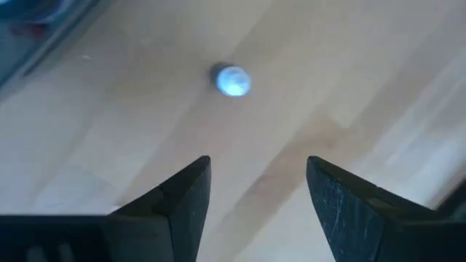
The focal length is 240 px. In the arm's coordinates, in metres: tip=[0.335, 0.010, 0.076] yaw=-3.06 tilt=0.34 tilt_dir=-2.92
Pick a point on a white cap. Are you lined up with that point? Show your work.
White cap: at (234, 79)
Going straight down, the gripper lands at: (209, 122)
Gap right in the image ~ 0.013 m
Gap up in the image ~ 0.035 m
Image right, in the arm's axes = (cos(yaw), sin(yaw)) = (cos(-3.06), sin(-3.06)) = (-0.997, -0.082)
Image up, in the arm's axes = (-sin(yaw), cos(yaw)) = (0.082, -0.997)
Move = gap right * image right + gap up * image up = 0.013 * (-0.997, -0.082) + 0.035 * (0.082, -0.997) = (-0.010, -0.036) m
Target = tip + move = (0.335, 0.010) + (-0.010, -0.036) = (0.325, -0.026) m
Distance to move = sqrt((-0.010)**2 + (-0.036)**2) = 0.037 m
Lined up (within 0.02 m)? 0.037 >= 0.02, so no
